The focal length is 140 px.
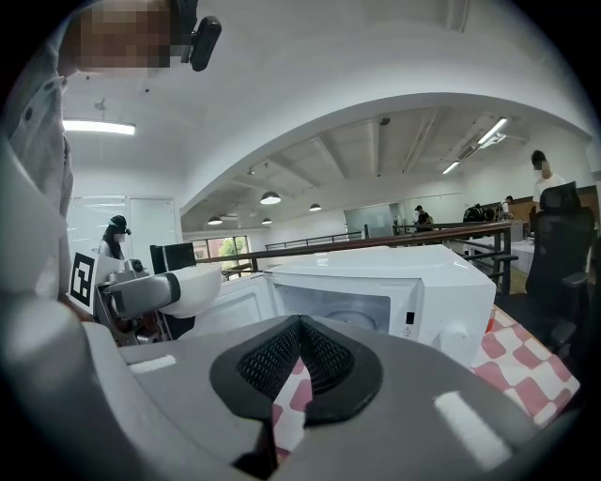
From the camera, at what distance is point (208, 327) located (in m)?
0.26

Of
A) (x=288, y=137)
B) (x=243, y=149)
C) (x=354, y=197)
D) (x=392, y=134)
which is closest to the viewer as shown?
(x=288, y=137)

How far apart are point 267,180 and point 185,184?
9.478 feet

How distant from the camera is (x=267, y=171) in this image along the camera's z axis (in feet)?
13.65

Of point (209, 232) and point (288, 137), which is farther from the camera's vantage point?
point (209, 232)

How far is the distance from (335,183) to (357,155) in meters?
1.79

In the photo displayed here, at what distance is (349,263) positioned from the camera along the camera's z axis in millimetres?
311

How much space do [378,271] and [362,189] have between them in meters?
6.33

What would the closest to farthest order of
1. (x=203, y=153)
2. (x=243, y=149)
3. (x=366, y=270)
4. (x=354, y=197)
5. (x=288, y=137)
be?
(x=366, y=270)
(x=288, y=137)
(x=243, y=149)
(x=203, y=153)
(x=354, y=197)

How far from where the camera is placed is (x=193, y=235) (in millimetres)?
4484

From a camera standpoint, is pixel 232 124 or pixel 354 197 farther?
pixel 354 197

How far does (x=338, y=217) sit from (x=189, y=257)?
5321 millimetres

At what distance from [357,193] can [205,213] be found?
622.4cm

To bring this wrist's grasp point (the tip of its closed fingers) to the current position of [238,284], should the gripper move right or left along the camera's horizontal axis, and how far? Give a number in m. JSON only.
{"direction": "left", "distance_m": 0.138}

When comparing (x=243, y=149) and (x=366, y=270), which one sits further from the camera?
(x=243, y=149)

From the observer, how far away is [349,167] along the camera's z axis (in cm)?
511.0

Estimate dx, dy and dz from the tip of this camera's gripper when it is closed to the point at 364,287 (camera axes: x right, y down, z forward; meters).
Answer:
(0.113, 0.023, 0.111)

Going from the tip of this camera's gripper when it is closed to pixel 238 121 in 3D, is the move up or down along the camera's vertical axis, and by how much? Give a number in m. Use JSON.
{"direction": "up", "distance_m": 1.746}

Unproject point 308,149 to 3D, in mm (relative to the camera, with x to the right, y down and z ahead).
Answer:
(226, -2710, 3738)

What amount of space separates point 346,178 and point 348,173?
25.9cm

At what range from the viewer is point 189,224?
4.34 m

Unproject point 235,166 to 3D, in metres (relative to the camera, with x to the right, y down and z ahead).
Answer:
(-0.863, -0.991, 1.644)

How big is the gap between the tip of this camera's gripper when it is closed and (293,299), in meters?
0.35

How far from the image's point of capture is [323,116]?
104.6 cm

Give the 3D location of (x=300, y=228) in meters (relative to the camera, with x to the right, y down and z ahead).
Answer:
(0.007, -0.560, 6.000)

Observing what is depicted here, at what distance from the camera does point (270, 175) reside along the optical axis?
446.2 cm

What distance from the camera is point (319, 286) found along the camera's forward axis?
10.76 inches
